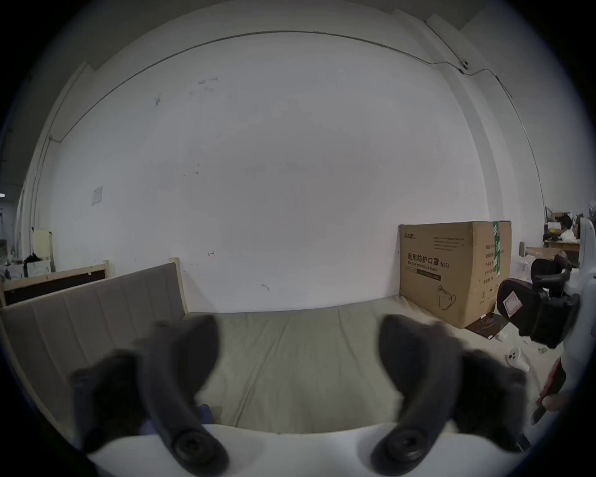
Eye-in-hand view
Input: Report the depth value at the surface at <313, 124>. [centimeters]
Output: Estimated at 103.5 cm.
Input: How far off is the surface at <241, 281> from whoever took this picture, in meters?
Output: Roughly 1.044 m.
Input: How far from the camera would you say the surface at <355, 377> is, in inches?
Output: It's about 17.2 in away.
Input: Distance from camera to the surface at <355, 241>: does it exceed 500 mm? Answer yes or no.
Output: Yes
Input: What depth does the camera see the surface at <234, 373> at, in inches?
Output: Looks like 19.0 in.
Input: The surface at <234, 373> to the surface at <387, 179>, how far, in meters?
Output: 1.365 m
